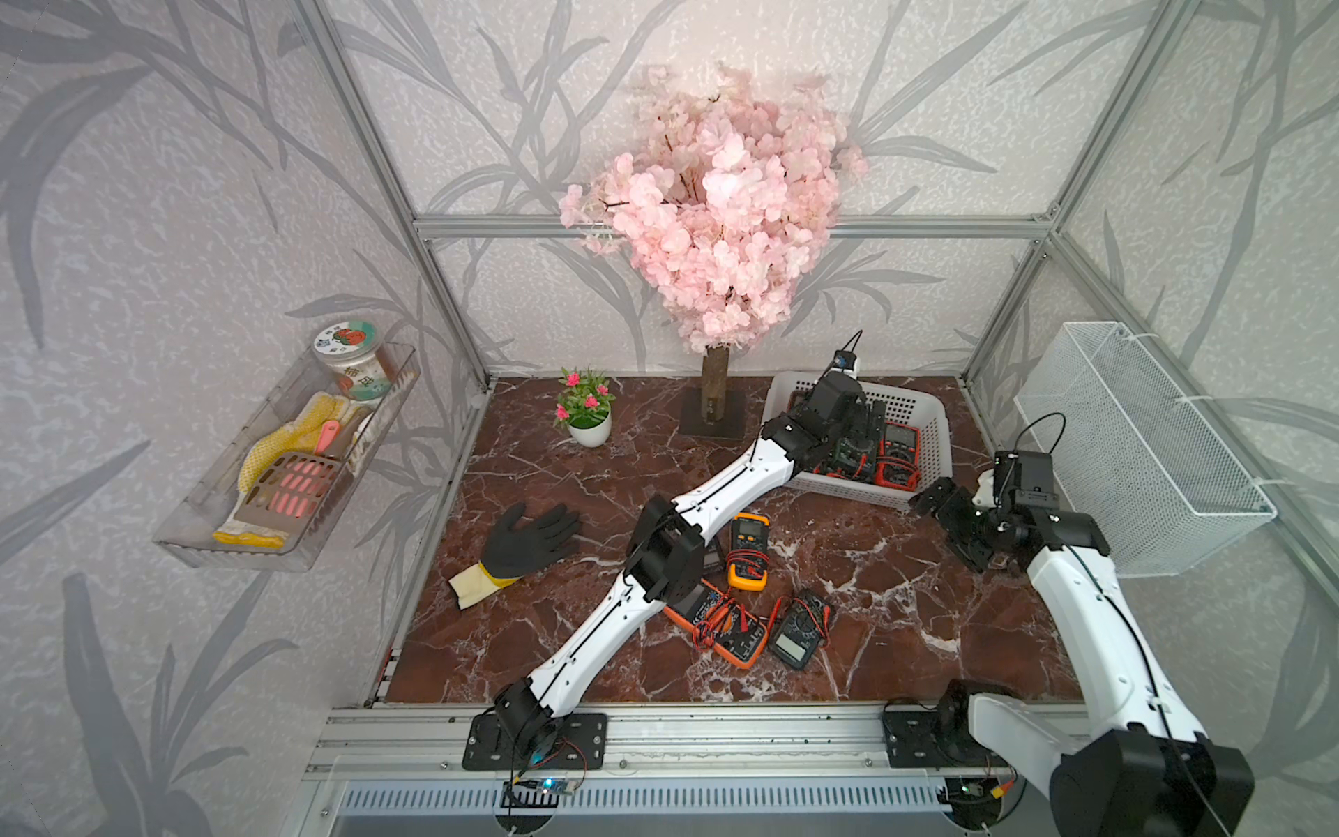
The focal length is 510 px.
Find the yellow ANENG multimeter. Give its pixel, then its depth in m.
(748, 563), 0.888 m
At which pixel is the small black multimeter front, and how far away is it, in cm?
(798, 625), 82.7 cm
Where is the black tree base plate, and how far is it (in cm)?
(731, 430), 113.2 cm
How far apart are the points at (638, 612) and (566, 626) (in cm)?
27.1
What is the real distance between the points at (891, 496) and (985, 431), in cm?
39.4
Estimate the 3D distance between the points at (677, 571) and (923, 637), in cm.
48.3
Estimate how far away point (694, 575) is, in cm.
65.6
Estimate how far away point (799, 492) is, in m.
1.030
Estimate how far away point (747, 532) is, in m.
0.940
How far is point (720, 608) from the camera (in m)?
0.838
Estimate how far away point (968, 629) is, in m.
0.860
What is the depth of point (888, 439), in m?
1.041
